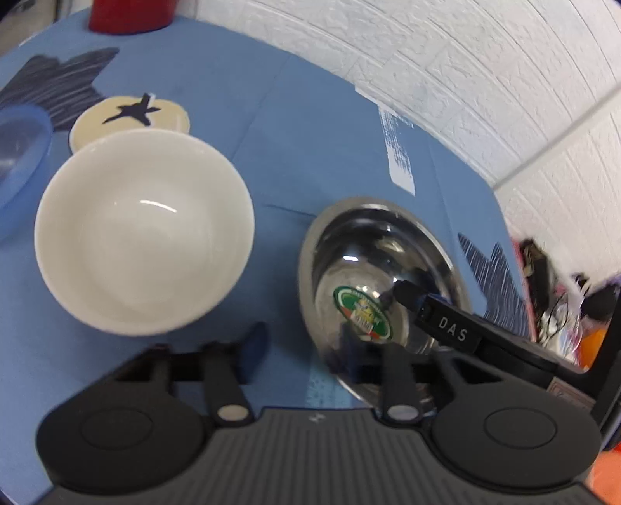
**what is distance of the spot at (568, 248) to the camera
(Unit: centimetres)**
66 cm.

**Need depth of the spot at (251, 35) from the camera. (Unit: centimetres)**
35 cm, roughly.

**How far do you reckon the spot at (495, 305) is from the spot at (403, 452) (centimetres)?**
~35 cm

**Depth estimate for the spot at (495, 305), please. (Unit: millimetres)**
It's 324 mm away.

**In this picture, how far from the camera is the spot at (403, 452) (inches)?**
2 in or so.

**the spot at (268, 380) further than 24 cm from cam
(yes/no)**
no

